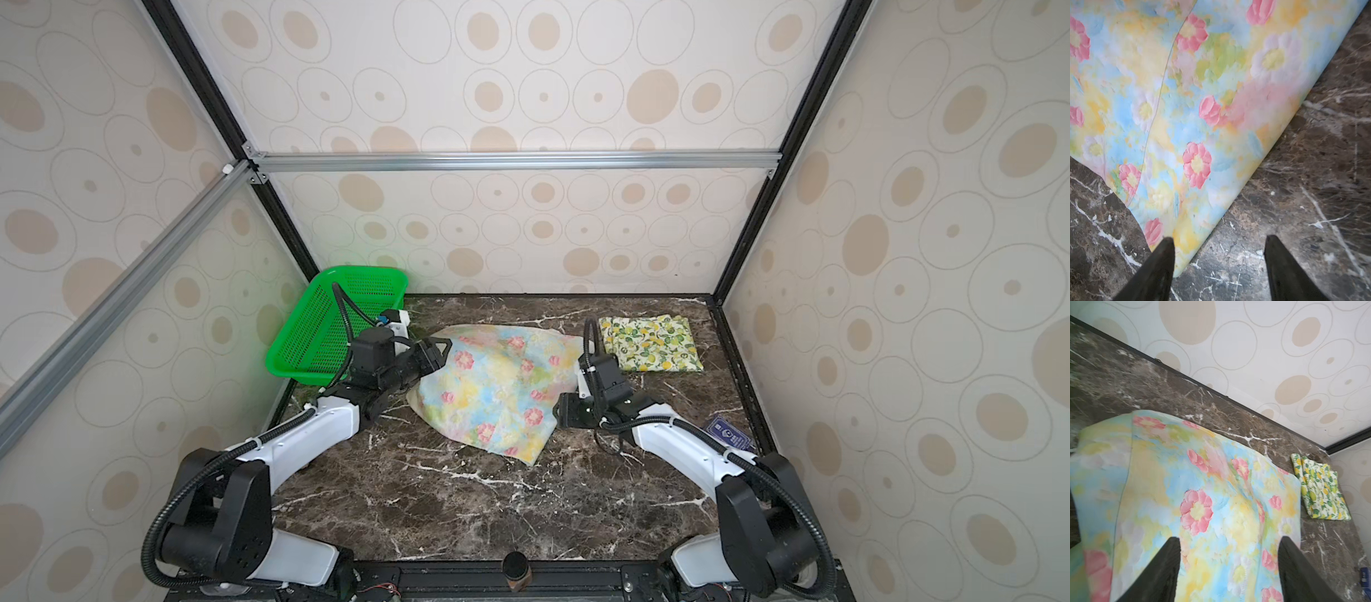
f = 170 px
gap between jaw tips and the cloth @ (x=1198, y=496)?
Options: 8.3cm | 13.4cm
13.4cm

